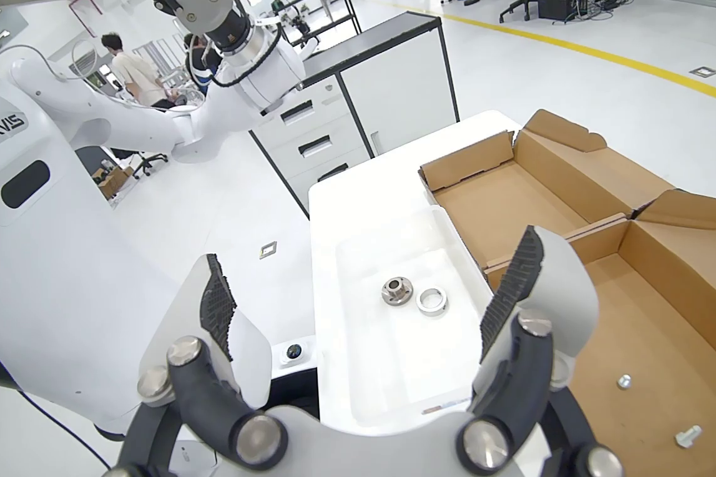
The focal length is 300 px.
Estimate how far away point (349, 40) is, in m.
1.19
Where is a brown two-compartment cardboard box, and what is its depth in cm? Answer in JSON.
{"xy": [691, 281], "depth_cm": 32.3}
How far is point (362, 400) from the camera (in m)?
0.41
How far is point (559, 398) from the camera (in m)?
0.07
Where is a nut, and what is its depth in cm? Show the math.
Location: (397, 290)
Edges: (382, 296), (412, 286)
Apparent size = √((412 - 382)² + (296 - 286)²) = 32 px
Physical size ≈ 5.5 cm
Depth = focal length · physical size / apparent size = 300 · 5.5 / 32 = 51.6 cm
